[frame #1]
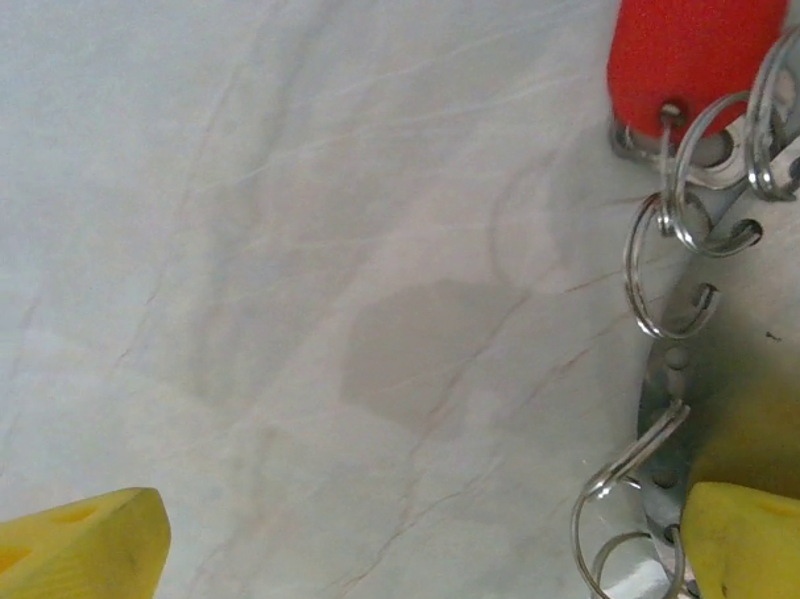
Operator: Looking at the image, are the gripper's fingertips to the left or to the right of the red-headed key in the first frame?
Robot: left
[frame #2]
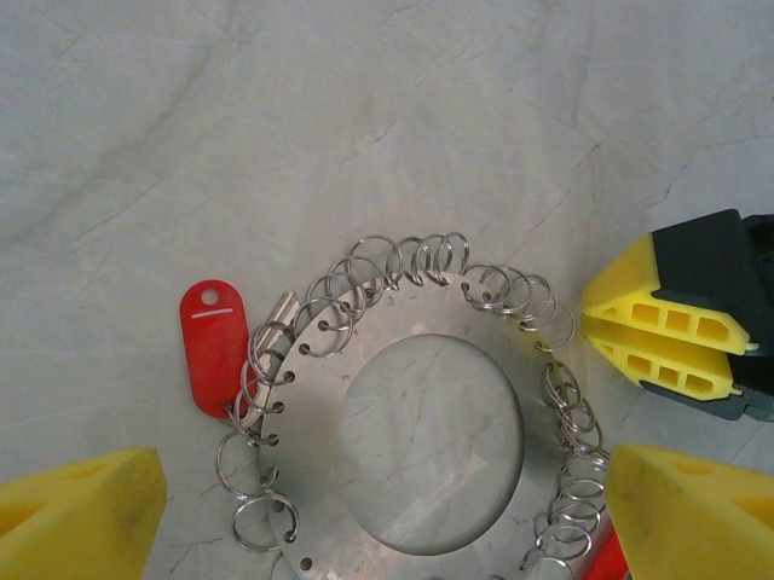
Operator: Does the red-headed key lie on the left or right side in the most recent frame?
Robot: left
